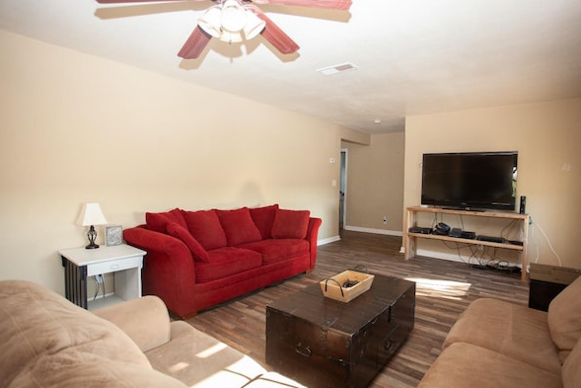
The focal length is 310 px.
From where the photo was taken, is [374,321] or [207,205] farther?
[207,205]

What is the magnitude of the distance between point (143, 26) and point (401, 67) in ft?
7.81

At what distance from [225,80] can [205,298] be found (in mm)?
2461

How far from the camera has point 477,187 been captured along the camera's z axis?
15.4 ft

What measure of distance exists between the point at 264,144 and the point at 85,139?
2.48 meters

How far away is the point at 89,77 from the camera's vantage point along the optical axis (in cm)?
307

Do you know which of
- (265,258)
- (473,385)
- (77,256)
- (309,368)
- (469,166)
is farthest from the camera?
(469,166)

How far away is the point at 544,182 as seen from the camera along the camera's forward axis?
14.5 feet

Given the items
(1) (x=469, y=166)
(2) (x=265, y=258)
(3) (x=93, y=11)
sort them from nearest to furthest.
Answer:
1. (3) (x=93, y=11)
2. (2) (x=265, y=258)
3. (1) (x=469, y=166)

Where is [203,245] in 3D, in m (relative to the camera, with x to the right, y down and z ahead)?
(-0.98, 0.58, 3.55)

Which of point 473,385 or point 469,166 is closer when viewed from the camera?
point 473,385

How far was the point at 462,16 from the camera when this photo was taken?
7.11ft

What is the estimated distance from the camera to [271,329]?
206cm

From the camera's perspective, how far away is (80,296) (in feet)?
8.87

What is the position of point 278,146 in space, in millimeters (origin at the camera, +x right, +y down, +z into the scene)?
(-192, -786, 5219)

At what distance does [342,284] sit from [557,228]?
392 cm

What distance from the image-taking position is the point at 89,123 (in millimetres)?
3092

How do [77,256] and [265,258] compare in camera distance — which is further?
[265,258]

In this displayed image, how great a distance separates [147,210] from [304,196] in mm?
2939

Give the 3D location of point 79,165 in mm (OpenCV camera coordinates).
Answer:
(-2017, -273, 3043)

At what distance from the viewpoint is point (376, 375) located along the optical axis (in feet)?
6.76

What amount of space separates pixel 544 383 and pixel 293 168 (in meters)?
4.56

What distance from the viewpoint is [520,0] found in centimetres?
196
